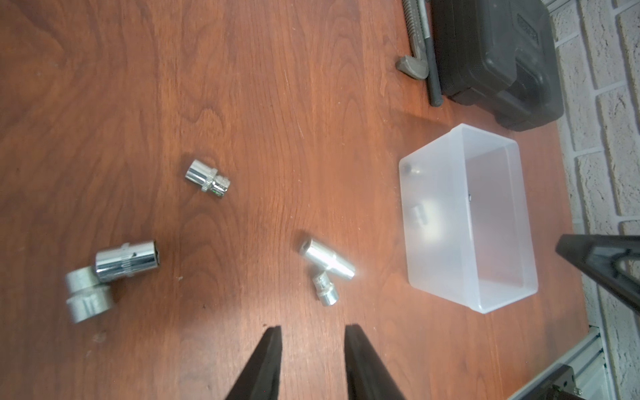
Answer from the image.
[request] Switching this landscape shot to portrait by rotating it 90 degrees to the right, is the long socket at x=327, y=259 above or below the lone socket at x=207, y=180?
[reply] below
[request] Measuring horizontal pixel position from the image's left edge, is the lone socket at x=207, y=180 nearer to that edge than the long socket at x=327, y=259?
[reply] yes
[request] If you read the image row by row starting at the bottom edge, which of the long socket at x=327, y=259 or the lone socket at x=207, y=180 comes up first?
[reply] the long socket
